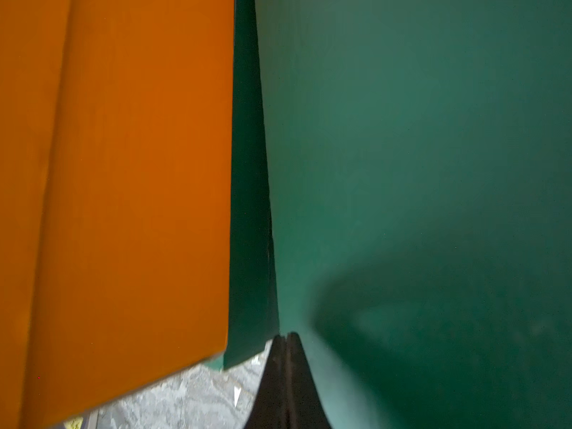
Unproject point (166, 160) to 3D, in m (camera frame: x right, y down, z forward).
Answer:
(-0.051, -0.022, 0.104)

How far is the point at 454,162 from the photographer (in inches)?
2.66

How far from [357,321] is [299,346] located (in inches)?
1.02

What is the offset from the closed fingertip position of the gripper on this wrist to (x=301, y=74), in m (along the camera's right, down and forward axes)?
(0.006, -0.111, 0.017)

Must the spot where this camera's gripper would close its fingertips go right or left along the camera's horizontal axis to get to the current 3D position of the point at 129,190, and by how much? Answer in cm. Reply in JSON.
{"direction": "left", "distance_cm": 6.0}

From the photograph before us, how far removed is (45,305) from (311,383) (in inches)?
3.18

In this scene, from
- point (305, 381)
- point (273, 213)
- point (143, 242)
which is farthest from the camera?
point (273, 213)

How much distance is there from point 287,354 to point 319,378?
3.4 cm

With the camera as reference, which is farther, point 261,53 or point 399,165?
point 261,53

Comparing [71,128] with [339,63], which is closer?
[71,128]

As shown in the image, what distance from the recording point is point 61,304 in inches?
2.95

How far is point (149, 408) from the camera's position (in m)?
0.36

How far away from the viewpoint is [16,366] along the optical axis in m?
0.07

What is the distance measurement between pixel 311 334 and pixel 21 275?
0.10 metres

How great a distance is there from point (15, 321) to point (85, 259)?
0.02 metres

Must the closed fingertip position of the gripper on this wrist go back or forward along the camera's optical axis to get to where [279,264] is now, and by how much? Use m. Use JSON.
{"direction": "forward", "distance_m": 0.024}

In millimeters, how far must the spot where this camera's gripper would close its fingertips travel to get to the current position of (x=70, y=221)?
86

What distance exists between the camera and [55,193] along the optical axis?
0.07m

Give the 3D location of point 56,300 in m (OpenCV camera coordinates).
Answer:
(-0.069, 0.024, 0.074)

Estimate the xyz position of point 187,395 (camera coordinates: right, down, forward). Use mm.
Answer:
(-130, 224, 323)

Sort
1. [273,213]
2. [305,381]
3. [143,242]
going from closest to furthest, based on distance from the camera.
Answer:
[305,381]
[143,242]
[273,213]

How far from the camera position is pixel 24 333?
69 millimetres

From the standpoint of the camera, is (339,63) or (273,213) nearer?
(339,63)

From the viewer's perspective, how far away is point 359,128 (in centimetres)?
9.0

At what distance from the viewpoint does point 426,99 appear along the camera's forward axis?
0.239 ft

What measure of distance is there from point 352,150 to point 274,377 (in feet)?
0.25

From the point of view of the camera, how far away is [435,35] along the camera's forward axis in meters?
0.07
